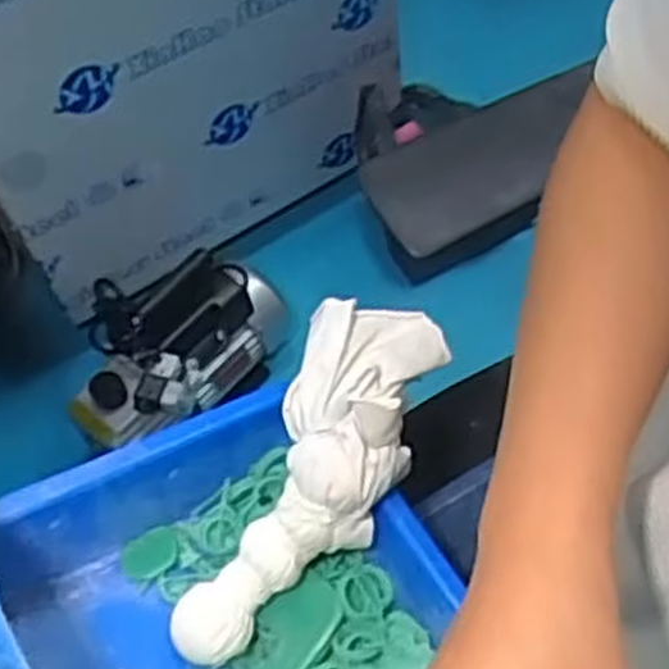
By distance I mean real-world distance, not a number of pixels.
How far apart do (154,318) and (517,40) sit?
27.41 inches

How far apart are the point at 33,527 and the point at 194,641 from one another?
0.305ft

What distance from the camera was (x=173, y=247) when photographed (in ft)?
4.134

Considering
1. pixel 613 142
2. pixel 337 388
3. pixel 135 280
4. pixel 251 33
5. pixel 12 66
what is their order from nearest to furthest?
pixel 613 142
pixel 337 388
pixel 12 66
pixel 251 33
pixel 135 280

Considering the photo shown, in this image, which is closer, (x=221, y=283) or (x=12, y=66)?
(x=12, y=66)

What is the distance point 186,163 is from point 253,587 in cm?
76.5

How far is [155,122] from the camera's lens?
3.612 ft

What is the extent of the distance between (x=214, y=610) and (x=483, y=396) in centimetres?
25.1

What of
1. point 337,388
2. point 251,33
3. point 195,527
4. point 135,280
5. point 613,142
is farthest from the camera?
point 135,280

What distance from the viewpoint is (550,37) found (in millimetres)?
1495

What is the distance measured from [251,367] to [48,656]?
2.363ft

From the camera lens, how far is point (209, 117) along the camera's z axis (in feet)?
3.750

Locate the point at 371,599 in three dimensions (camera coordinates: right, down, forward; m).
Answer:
(0.019, 0.135, 0.513)

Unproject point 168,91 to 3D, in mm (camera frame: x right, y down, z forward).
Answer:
(-172, -254, 1076)

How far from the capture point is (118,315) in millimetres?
1234

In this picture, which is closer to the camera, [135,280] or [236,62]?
[236,62]

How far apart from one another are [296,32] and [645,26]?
0.810 metres

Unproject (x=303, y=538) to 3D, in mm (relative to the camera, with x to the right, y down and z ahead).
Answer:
(-15, 100, 495)

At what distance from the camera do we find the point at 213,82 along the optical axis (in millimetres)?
1103

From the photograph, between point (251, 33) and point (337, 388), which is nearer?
point (337, 388)

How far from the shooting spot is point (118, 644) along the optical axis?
0.510 m

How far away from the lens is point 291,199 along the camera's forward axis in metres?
1.329

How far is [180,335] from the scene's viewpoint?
111.6 centimetres
